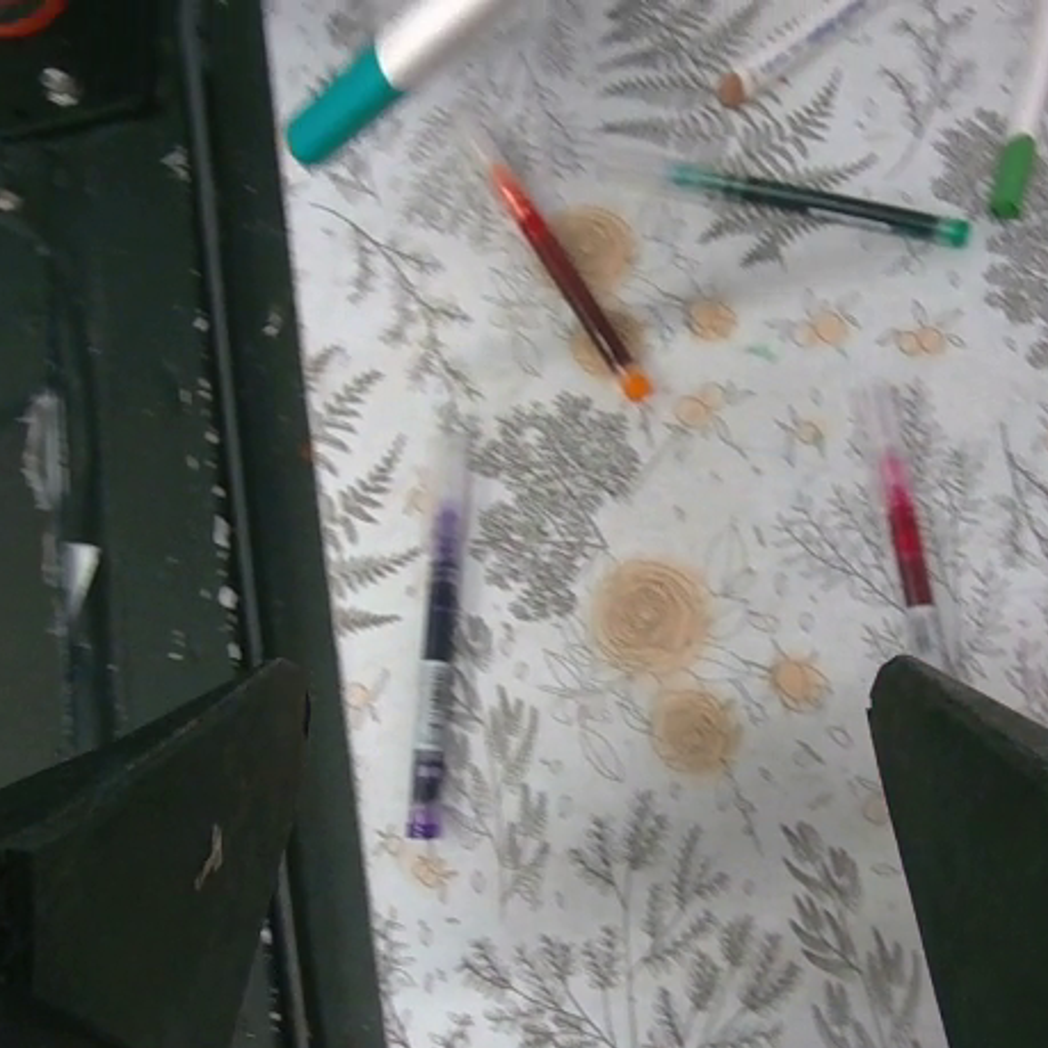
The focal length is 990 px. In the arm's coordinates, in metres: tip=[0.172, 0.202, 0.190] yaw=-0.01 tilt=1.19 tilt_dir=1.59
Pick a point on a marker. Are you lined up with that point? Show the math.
Marker: at (332, 108)
Where the gripper would land if lowered straight down: (643, 787)
Error right in the picture: about -0.054 m
Error up in the picture: about 0.125 m
Picture right, in the arm's axes = (cos(yaw), sin(yaw)) = (cos(-0.01), sin(-0.01)) = (1.000, -0.010)
Picture up, in the arm's axes = (-sin(yaw), cos(yaw)) = (0.010, 1.000)
Move = error right * picture right + error up * picture up = -0.054 * (1.000, -0.010) + 0.125 * (0.010, 1.000) = (-0.053, 0.126) m
Target = tip + move = (0.172, 0.202) + (-0.053, 0.126) = (0.119, 0.328) m
Length of the move = sqrt((-0.053)^2 + 0.126^2) = 0.137 m
Lined up (within 0.02 m)? 0.137 >= 0.02, so no
